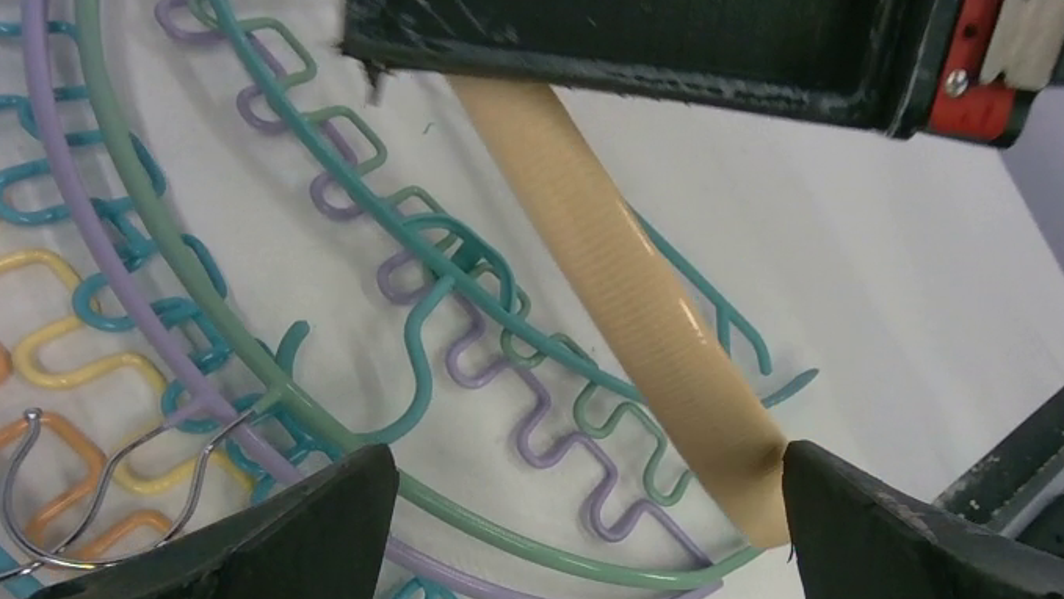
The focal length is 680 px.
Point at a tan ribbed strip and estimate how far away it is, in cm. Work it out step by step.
Location: (716, 422)
Edge pixels: (597, 324), (674, 272)
Size in the image = sqrt((674 - 597)**2 + (324 - 272)**2) = 93 px
Actual size ~ 1.7 cm
Depth = focal length * actual size / size in the image = 680 * 1.7 / 93 = 12.4 cm
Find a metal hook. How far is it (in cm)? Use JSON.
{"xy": [47, 559], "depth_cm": 21.3}
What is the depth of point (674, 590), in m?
0.321
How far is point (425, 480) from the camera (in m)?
0.285
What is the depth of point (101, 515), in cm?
22.9
